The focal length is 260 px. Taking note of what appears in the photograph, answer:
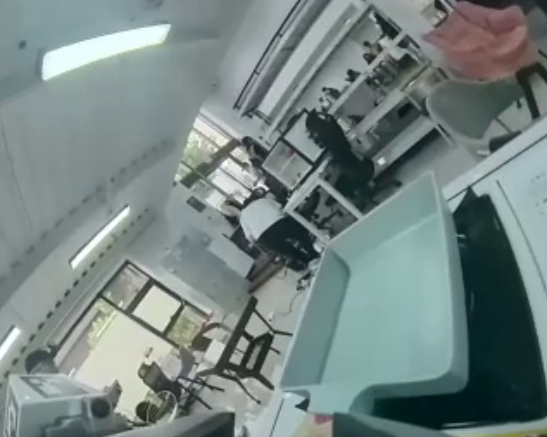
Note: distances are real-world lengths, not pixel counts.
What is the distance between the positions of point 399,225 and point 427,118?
2.377 meters

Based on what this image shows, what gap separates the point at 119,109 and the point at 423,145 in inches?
128.20

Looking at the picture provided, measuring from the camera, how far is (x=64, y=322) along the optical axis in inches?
143.93

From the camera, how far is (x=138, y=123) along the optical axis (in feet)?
10.484

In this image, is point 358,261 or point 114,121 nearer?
point 358,261

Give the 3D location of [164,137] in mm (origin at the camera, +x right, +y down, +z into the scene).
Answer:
(-1707, -1341, 4109)

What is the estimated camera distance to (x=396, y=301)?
20.3cm

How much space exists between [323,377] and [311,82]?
316.1 centimetres

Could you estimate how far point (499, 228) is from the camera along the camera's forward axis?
18.5 cm

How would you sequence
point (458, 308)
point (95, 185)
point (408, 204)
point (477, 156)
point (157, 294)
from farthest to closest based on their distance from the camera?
point (157, 294)
point (95, 185)
point (477, 156)
point (408, 204)
point (458, 308)

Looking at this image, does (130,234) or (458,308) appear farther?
(130,234)

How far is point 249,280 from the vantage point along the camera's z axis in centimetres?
501.3

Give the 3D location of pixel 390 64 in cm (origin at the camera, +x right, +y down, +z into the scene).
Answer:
(276.6, -390.2, 598.7)

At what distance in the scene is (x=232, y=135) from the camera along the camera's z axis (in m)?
5.337

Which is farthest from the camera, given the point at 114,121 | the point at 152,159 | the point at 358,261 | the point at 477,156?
the point at 152,159

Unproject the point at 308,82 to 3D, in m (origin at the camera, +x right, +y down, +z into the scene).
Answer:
(0.354, -1.483, 2.796)

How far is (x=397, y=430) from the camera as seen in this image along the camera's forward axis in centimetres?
5.6

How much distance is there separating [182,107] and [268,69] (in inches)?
65.76

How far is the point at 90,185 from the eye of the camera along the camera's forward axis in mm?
3041

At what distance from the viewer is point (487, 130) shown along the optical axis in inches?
34.01

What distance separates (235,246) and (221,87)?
198.07 inches

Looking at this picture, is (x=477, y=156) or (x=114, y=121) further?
(x=114, y=121)

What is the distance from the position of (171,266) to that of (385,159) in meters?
3.895
